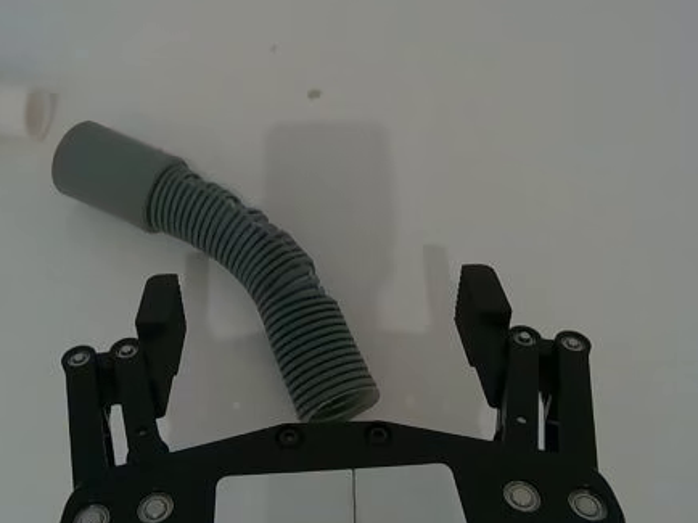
Looking at this photo, what's the depth of the spot at (640,383), in mm? Tell me briefly. Answer: The depth is 202 millimetres.
What's the range from the camera to the spot at (142,473), in mm? Tell me briefly. Answer: 111 millimetres from the camera.
Using depth, how far is the spot at (148,98) from the spot at (2,510), in mm? Tell me briefly. Answer: Approximately 148 millimetres.
Give me the range from the camera to the spot at (632,290). I need it in mm. Tell me briefly. Answer: That's 214 millimetres.
If I'm looking through this camera, how far away is the spot at (2,510), in mm? Tell me briefly. Answer: Its depth is about 177 millimetres.
the depth at the spot at (148,98), in mm? Tell me briefly. Answer: Close to 234 millimetres.
Checking: how far is the spot at (632,290) from the spot at (523,341), in mm? Tell me briefly. Answer: About 77 millimetres, straight-line.
Find the distance between the spot at (640,383) and the spot at (142,473). I need it in mm. Tell me briefly. Answer: That's roughly 155 millimetres.
